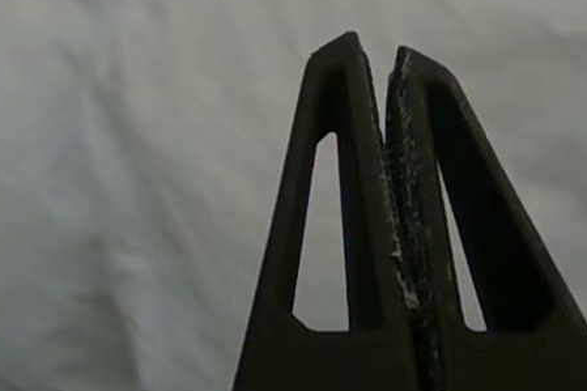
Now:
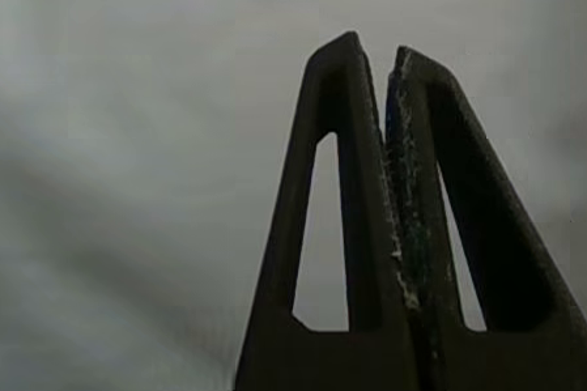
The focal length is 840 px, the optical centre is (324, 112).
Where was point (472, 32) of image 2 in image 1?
[36, 140]
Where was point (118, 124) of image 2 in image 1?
out of view
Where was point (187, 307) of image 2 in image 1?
out of view
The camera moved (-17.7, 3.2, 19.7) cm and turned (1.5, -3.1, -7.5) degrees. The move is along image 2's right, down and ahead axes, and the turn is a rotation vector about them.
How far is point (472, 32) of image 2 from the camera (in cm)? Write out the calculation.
In image 1: (36, 140)
Lens distortion: small
Corrected for the turn = (36, 140) rotated by (-1.5, 3.1, 7.5) degrees = (83, 127)
Disparity in x = 83 - 472 = -389 px
Pixels from centre = 83 - 324 = -241 px
Depth = (focal length × move right - pixels from centre × move ahead) / disparity = (840 × (-17.7) - (-241) × 19.7) / (-389) = (-14868 - (-4747.7)) / (-389) = -10120.3 / (-389) = 26.0 cm
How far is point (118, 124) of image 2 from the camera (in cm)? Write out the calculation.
In image 1: out of view, so can't triangulate
Depth ≈ 25.9 cm
